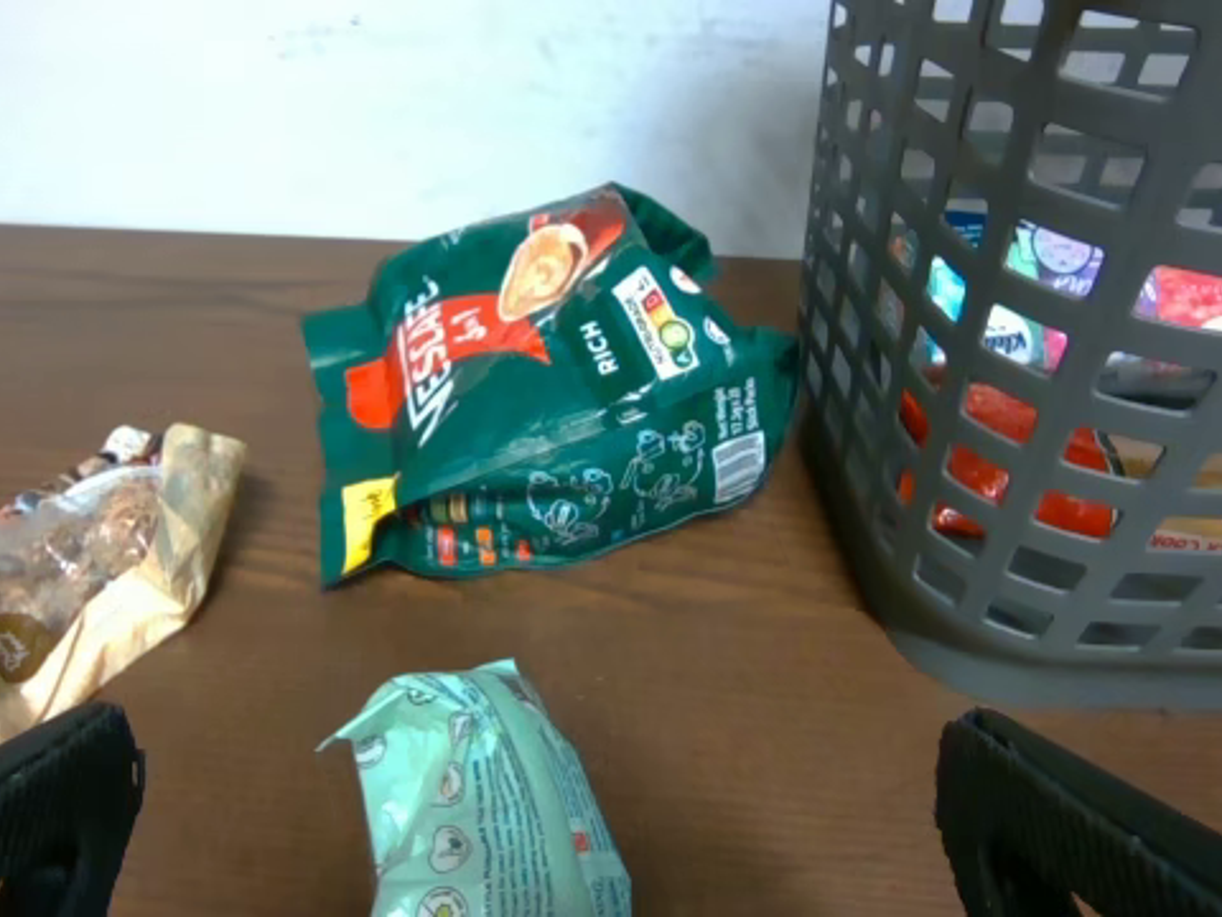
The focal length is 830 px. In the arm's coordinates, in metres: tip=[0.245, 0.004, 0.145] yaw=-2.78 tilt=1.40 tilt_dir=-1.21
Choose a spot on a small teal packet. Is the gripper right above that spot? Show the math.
Small teal packet: pixel (492, 844)
Spot straight below the gripper: below the image
Gap right in the image ≈ -0.006 m
Gap up in the image ≈ 0.050 m
Image right, in the arm's axes = (cos(yaw), sin(yaw)) = (cos(-2.78), sin(-2.78)) = (-0.935, -0.354)
Image up, in the arm's axes = (-sin(yaw), cos(yaw)) = (0.354, -0.935)
Move = gap right × image right + gap up × image up = -0.006 × (-0.935, -0.354) + 0.050 × (0.354, -0.935) = (0.023, -0.045) m
Target = tip + move = (0.245, 0.004) + (0.023, -0.045) = (0.268, -0.041) m
Length of the move = √(0.023² + (-0.045)²) = 0.051 m
Lined up (within 0.02 m)? 0.051 ≥ 0.02, so no
